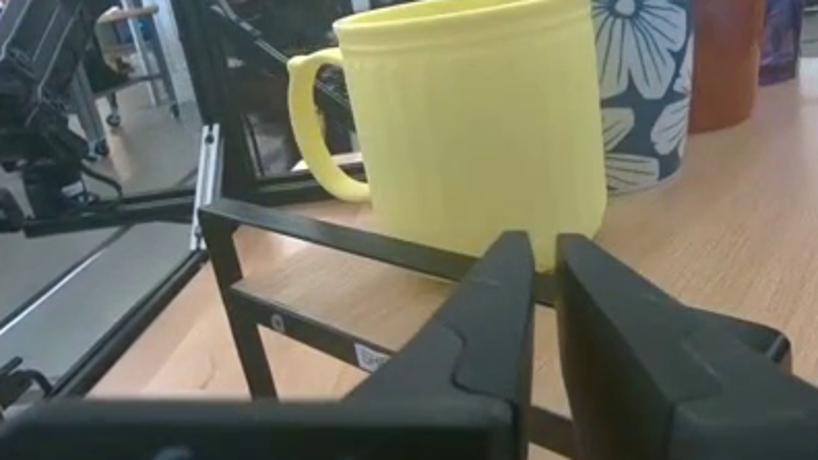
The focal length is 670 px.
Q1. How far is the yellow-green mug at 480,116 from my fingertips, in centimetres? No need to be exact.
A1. 10

